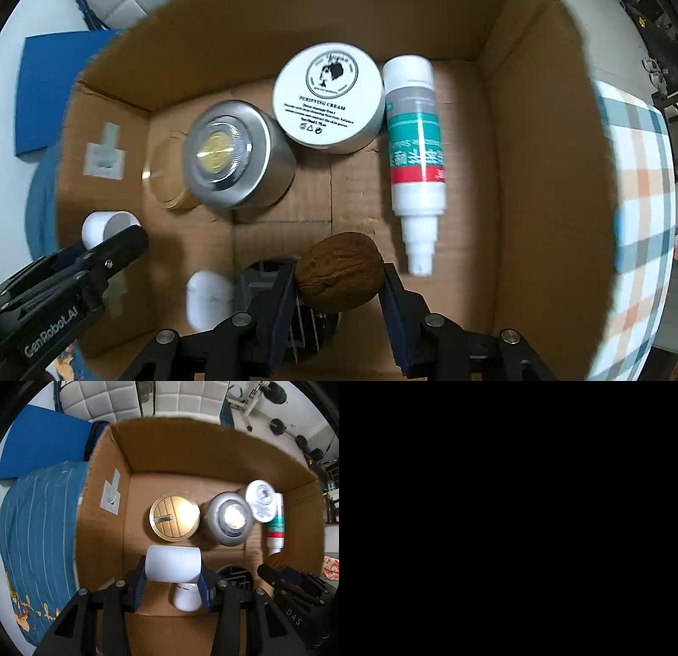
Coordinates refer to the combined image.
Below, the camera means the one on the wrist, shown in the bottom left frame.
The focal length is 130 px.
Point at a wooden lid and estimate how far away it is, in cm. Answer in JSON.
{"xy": [175, 516], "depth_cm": 16.3}
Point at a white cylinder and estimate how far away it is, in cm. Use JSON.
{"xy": [173, 563], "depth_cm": 9.4}
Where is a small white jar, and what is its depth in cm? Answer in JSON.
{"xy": [187, 597], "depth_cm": 15.8}
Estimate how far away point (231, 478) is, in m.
0.193
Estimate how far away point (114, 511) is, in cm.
15.2
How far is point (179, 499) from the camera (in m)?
0.165
